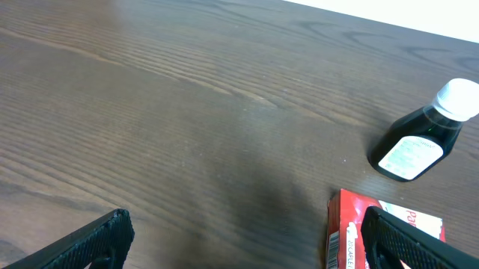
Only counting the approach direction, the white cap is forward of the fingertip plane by 11.0 centimetres.
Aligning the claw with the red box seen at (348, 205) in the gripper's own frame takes 9.2 centimetres to the right and 7.2 centimetres down.
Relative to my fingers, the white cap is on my right.
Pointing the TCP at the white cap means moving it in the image up.
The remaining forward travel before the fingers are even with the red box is 8.7 centimetres.
